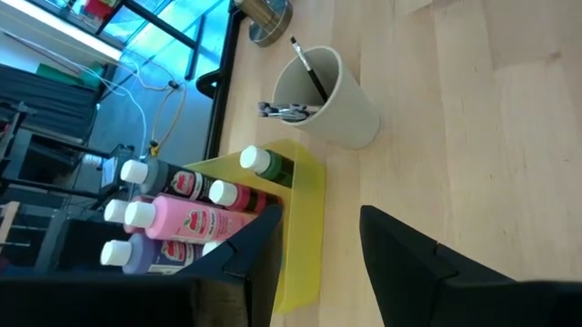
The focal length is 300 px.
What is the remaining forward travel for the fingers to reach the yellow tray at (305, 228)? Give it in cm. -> The axial distance from the jaws to the yellow tray at (305, 228) is 18 centimetres.
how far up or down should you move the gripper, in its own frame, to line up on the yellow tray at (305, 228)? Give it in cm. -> The up/down move of the end effector in its own frame that lines it up with the yellow tray at (305, 228) is 11 centimetres down.
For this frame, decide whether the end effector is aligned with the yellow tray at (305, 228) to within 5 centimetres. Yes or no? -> no
